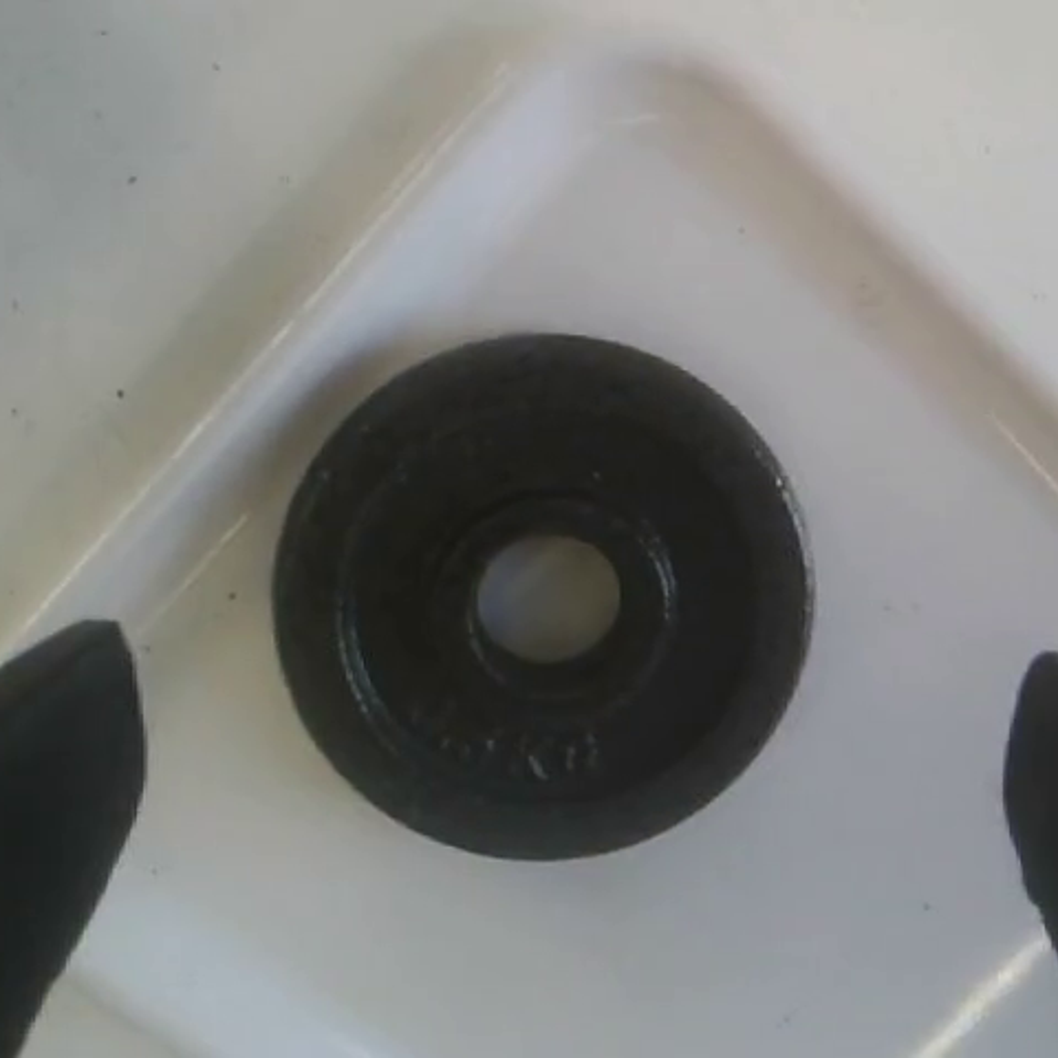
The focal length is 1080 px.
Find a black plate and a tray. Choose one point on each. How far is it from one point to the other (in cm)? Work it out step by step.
Black plate: pixel (541, 594), depth: about 17.9 cm
Tray: pixel (891, 419), depth: about 18.6 cm
Gap across the image: about 6.6 cm
Depth gap = 18.6 - 17.9 = 0.7 cm
Total distance = sqrt(gap across the image^2 + depth gap^2) = sqrt(6.6^2 + 0.7^2) = 6.6 cm
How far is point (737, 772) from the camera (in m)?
0.17
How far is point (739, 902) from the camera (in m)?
0.19
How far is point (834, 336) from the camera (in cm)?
18.3
